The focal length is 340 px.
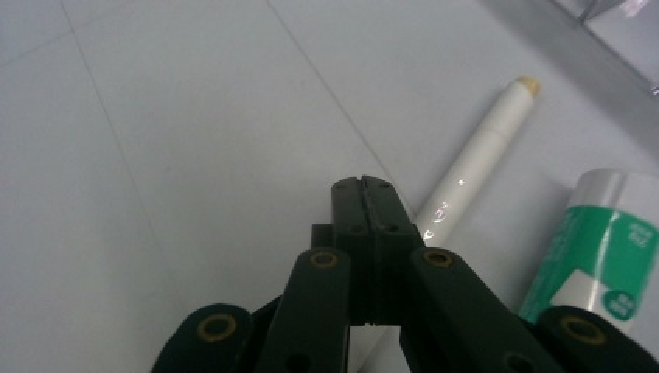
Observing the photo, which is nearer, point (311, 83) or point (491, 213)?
point (491, 213)

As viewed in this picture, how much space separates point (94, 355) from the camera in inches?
4.90

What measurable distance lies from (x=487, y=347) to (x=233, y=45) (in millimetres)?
158

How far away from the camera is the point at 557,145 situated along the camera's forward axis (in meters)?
0.130

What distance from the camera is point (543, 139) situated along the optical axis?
13.1 cm

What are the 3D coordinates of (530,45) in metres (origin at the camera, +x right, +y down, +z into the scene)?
(0.087, -0.060, 0.144)

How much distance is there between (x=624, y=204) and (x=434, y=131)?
0.064m

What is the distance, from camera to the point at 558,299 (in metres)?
0.094

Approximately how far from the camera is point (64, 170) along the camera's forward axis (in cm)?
14.9

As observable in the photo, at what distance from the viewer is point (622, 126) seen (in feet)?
0.426

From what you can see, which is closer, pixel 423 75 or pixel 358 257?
pixel 358 257

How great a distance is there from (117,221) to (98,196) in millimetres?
15

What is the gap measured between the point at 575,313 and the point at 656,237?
63 millimetres

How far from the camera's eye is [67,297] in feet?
0.432

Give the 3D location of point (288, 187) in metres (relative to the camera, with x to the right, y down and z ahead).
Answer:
(-0.016, 0.001, 0.136)

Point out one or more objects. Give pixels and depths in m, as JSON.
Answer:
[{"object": "green-and-white tube", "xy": [597, 249], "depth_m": 0.095}, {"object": "white pen", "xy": [474, 163], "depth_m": 0.124}]

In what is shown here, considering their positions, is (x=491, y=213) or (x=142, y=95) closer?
(x=491, y=213)

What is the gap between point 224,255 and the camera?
0.130m
